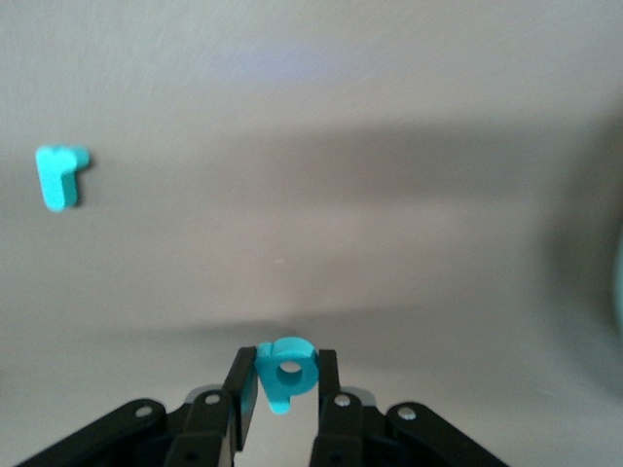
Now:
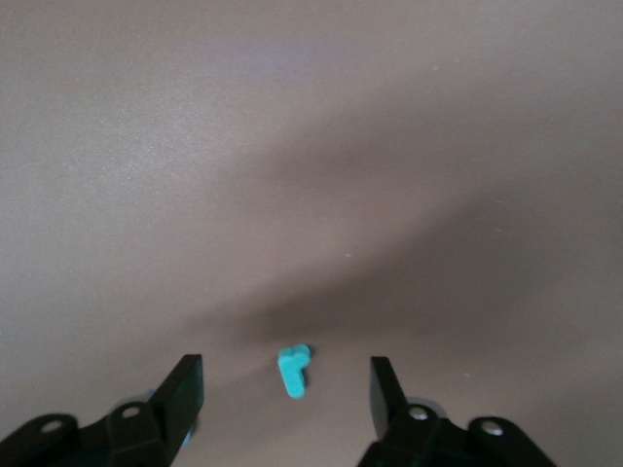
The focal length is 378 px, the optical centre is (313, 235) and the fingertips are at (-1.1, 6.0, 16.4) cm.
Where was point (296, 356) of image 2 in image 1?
[61, 156]
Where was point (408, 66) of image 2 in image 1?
out of view
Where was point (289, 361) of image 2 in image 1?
[51, 159]
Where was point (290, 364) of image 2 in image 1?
[51, 164]
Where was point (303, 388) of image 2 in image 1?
[68, 200]
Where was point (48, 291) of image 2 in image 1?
out of view
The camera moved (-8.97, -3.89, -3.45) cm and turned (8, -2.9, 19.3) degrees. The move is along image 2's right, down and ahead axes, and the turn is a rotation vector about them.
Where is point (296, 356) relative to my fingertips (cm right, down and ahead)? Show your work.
Match in image 1: (61, 156)
Lens distortion: small
Corrected for the turn = (61, 156) rotated by (-8, 2.9, -19.3) degrees = (86, 291)
Parallax in x = 86 − 296 = -210 px
Pixels from centre = 86 − 313 = -227 px
Depth = (focal length × move right − pixels from centre × move ahead) ÷ parallax = (378 × (-8.97) − (-227) × (-3.45)) ÷ (-210) = (-3390.66 − 783.15) ÷ (-210) = -4173.81 ÷ (-210) = 19.9 cm
Right of the camera = (x − centre x) × depth ÷ focal length = (296 − 313) × 19.9 ÷ 378 = -0.9 cm
Down from the camera = (y − centre y) × depth ÷ focal length = (356 − 235) × 19.9 ÷ 378 = 6.4 cm
From the fingertips = (right, down, depth) − fingertips = (-0.9, 6.4, 19.9) − (-1.1, 6.0, 16.4) = (0.2, 0.4, 3.5) cm
Between the fingers? no
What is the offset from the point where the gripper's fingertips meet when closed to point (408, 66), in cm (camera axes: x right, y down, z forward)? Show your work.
Match in image 1: out of view, so can't triangulate
Estimated depth ≈ 17.0 cm
Right of the camera = (x − centre x) × depth ÷ focal length = (408 − 313) × 17.0 ÷ 378 = 4.3 cm
Down from the camera = (y − centre y) × depth ÷ focal length = (66 − 235) × 17.0 ÷ 378 = -7.6 cm
From the fingertips = (right, down, depth) − fingertips = (4.3, -7.6, 17.0) − (-1.1, 6.0, 16.4) = (5.4, -13.6, 0.6) cm
Between the fingers? no
